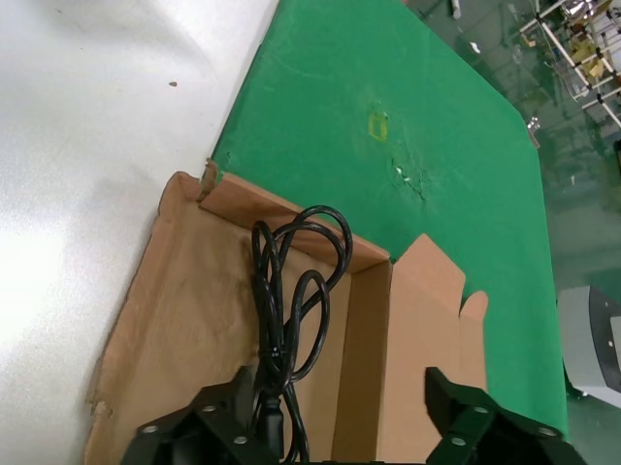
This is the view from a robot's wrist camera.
> the box floor at (x=175, y=319) or point (x=445, y=314) nearer to camera
a) the box floor at (x=175, y=319)
b) point (x=445, y=314)
a)
> 10 centimetres — is point (x=239, y=355) closer than that to the camera?
a) Yes
b) No
b)
> Out of point (x=340, y=47) and point (x=70, y=20), which is closer in?
a) point (x=340, y=47)
b) point (x=70, y=20)
b)
> Find the distance between point (x=600, y=139) and the camera.
a) 383.2 centimetres
b) 832.5 centimetres
a)
> In this picture, how far from the camera is point (x=462, y=164)?
a) 34.2 centimetres
b) 58.8 centimetres
b)
